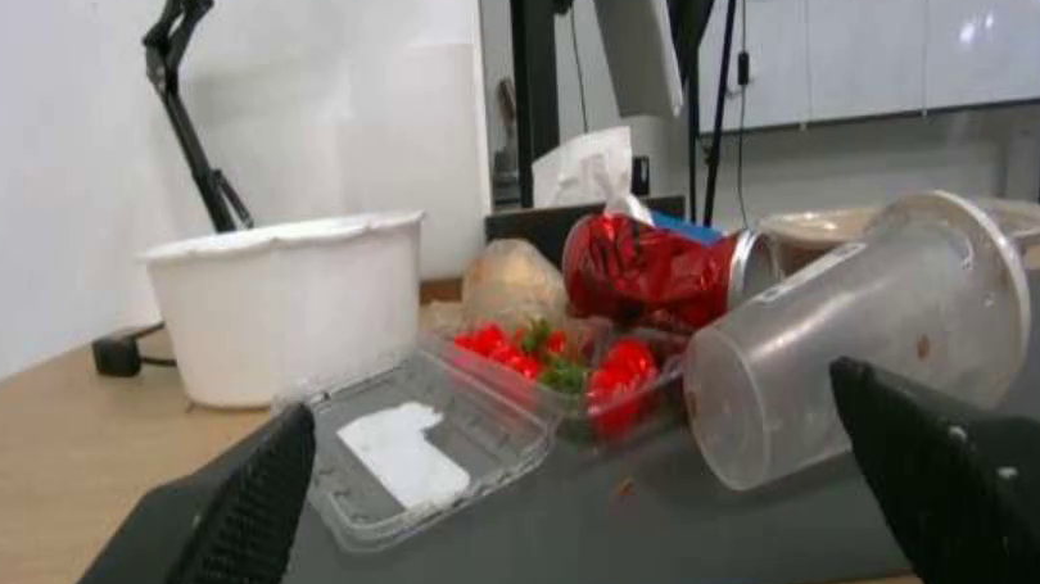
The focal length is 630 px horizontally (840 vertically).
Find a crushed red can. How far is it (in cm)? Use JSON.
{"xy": [629, 272], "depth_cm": 39.0}
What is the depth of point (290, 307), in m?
0.423
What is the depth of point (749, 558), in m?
0.231
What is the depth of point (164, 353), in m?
0.628
